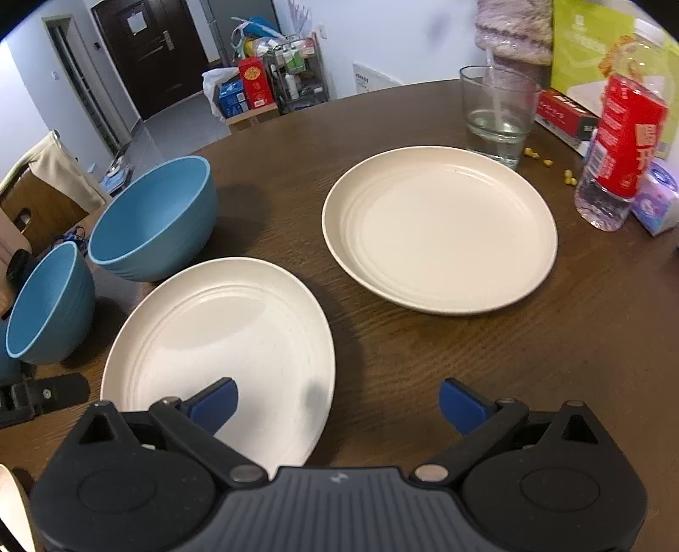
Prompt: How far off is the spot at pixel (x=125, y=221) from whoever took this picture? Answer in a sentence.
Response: I'd estimate 11.6 inches.

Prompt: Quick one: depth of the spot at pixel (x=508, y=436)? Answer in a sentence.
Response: It's about 2.8 inches away.

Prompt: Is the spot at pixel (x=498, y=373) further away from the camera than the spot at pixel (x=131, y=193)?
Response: Nope.

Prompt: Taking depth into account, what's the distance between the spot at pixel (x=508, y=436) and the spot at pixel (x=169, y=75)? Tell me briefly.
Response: 194.5 inches or so.

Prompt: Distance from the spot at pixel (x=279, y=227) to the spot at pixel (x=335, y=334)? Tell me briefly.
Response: Roughly 5.4 inches.

